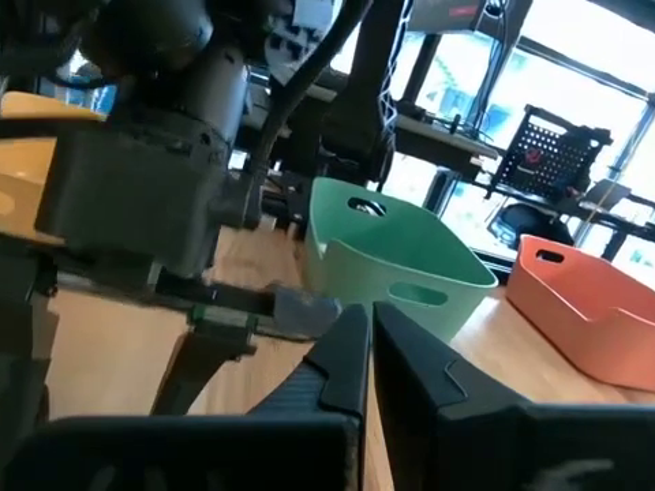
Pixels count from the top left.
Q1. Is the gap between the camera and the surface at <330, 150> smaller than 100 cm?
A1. yes

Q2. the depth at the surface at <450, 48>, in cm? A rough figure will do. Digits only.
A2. 339

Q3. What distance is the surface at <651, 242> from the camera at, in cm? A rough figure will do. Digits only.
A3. 262

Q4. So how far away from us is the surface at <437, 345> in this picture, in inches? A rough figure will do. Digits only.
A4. 3

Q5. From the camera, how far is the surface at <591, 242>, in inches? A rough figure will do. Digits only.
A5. 121

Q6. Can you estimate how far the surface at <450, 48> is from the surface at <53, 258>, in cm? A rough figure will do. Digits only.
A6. 372

